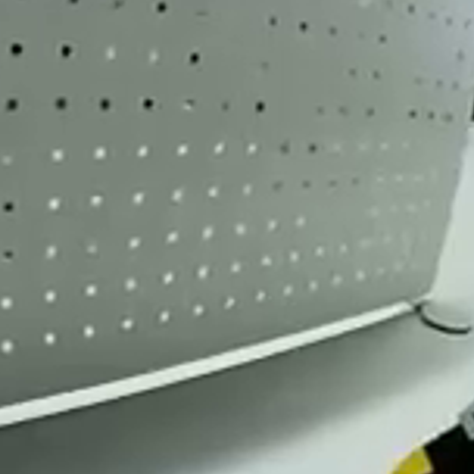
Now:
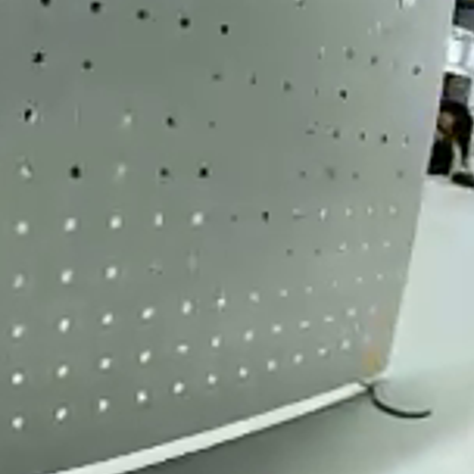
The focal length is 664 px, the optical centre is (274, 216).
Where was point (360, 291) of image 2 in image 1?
[412, 218]
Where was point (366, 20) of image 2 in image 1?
out of view
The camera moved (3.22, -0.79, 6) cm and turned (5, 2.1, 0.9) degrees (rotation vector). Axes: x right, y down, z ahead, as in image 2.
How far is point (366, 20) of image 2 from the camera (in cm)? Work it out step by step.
Match in image 1: out of view, so can't triangulate
Estimated depth ≈ 41.0 cm
